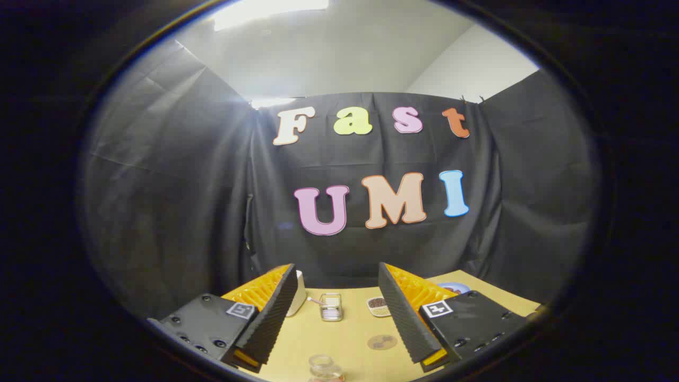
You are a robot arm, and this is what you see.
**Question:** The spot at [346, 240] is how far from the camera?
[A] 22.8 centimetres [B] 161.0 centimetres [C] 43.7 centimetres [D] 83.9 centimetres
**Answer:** D

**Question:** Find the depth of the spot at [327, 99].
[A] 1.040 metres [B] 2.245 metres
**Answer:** A

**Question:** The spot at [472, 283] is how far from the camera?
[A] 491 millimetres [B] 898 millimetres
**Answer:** A

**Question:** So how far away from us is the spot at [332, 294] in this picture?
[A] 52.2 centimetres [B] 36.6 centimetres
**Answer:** A

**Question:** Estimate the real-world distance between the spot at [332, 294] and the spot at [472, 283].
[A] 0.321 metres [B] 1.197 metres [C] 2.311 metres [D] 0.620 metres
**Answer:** D

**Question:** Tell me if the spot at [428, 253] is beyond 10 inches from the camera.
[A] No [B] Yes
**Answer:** B

